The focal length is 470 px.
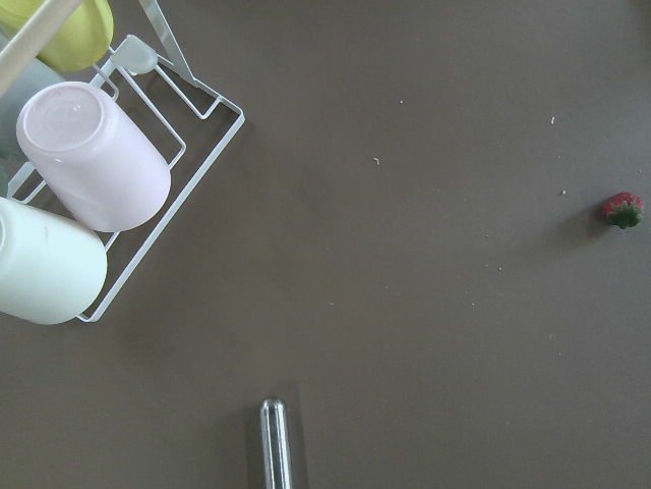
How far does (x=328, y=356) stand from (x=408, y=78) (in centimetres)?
26.9

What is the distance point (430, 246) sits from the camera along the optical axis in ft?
1.407

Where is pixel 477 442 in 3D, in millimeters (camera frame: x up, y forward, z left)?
(-167, 404, -130)

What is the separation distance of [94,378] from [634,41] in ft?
1.963

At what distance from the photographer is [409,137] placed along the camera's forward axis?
44.3 cm

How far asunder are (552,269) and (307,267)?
0.731ft

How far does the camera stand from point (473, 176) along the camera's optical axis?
440 mm

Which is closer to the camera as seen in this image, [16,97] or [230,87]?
[16,97]

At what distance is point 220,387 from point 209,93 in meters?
0.264

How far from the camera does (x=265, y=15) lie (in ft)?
1.495

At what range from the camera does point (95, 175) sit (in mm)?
279

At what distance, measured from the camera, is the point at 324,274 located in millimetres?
421

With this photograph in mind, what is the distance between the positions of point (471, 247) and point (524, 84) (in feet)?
0.558

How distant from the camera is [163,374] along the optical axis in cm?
40.2

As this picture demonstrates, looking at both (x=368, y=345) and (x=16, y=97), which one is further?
(x=368, y=345)

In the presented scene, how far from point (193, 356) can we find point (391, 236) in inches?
7.93

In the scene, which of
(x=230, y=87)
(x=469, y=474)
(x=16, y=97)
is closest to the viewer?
(x=16, y=97)

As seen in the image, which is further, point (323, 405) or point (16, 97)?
point (323, 405)

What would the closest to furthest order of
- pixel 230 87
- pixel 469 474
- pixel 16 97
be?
1. pixel 16 97
2. pixel 469 474
3. pixel 230 87

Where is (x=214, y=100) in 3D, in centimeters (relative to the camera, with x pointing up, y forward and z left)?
(13.6, 43.7, 10.3)

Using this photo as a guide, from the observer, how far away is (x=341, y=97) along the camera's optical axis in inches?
17.58

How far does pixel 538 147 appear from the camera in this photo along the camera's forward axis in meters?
0.447

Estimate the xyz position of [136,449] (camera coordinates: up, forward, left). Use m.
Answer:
(-0.168, 0.391, 0.157)
